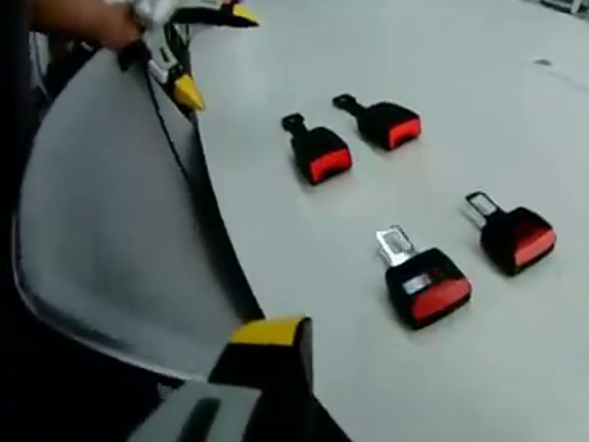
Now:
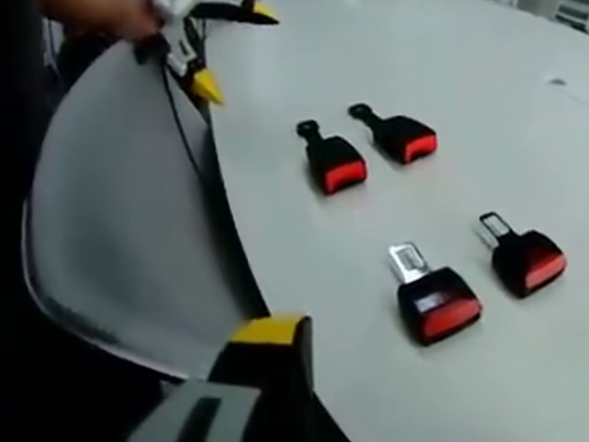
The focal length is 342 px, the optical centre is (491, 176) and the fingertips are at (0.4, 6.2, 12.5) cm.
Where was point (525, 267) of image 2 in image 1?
[514, 244]
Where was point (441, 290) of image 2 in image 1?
[429, 271]
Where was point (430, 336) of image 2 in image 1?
[420, 319]
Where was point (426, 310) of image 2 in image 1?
[414, 292]
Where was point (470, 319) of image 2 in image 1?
[460, 299]
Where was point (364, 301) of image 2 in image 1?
[353, 288]
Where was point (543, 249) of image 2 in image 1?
[531, 226]
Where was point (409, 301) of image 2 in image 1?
[397, 284]
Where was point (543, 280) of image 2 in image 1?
[533, 257]
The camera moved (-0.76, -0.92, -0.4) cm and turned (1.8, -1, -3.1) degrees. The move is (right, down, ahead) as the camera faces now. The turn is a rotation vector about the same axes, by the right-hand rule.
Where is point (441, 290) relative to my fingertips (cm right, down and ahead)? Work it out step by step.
In image 1: (429, 271)
Lens distortion: small
Without the rotation = (429, 271) rotated by (-1.8, 1, 3.1) degrees = (429, 279)
Disparity in x = 429 - 441 = -12 px
Pixels from centre = 429 - 491 = -62 px
Depth = (focal length * move right - pixels from centre * move ahead) / disparity = (342 * (-0.76) - (-62) * (-0.4)) / (-12) = (-259.92 - 24.8) / (-12) = -284.72 / (-12) = 23.7 cm
Right of the camera ~ -3.6 cm
Down from the camera ~ 8.3 cm
From the fingertips = (right, down, depth) - fingertips = (-3.6, 8.3, 23.7) - (0.4, 6.2, 12.5) = (-4.0, 2.1, 11.2) cm
Between the fingers? no
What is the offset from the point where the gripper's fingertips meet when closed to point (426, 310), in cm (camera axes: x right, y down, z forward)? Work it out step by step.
In image 1: (414, 292)
Lens distortion: small
Without the rotation = (414, 292) rotated by (-1.8, 1, 3.1) degrees = (413, 299)
Disparity in x = 413 - 426 = -13 px
Pixels from centre = 413 - 491 = -78 px
Depth = (focal length * move right - pixels from centre * move ahead) / disparity = (342 * (-0.76) - (-78) * (-0.4)) / (-13) = (-259.92 - 31.2) / (-13) = -291.12 / (-13) = 22.4 cm
Right of the camera ~ -4.6 cm
Down from the camera ~ 9.4 cm
From the fingertips = (right, down, depth) - fingertips = (-4.6, 9.4, 22.4) - (0.4, 6.2, 12.5) = (-5.0, 3.2, 9.9) cm
Between the fingers? no
